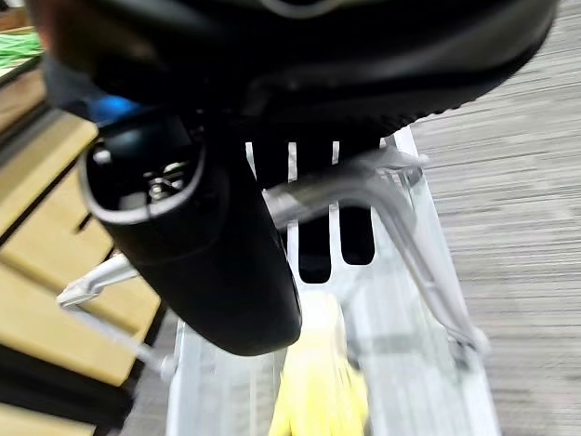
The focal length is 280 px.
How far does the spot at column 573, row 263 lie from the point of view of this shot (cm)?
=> 59.4cm
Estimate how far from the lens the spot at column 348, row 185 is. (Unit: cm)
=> 8.3cm
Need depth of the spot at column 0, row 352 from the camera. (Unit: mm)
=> 439mm
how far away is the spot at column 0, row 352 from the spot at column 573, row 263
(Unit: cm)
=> 110.1cm
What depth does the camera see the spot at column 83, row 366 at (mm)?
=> 558mm
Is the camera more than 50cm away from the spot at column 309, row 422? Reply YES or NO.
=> NO
